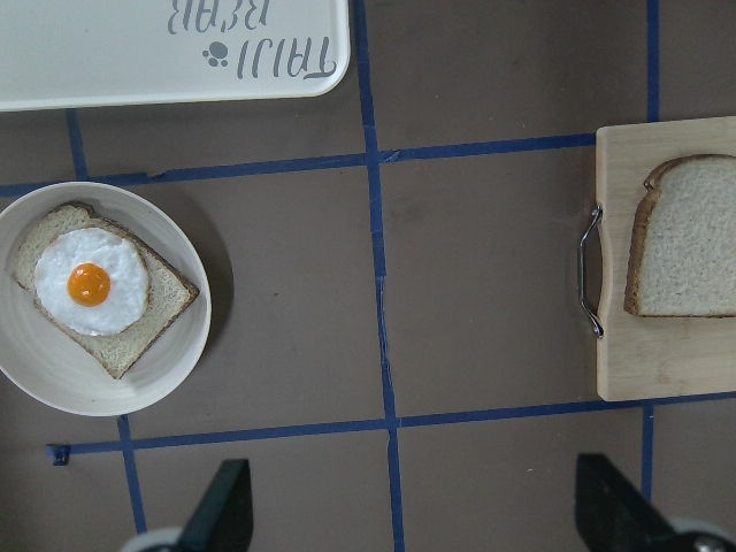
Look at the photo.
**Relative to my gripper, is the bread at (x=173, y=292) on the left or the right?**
Left

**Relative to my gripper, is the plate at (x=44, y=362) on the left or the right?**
Left

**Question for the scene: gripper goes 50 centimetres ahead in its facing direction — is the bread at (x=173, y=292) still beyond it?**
No

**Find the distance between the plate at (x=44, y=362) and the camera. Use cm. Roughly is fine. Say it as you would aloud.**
Forty-seven centimetres

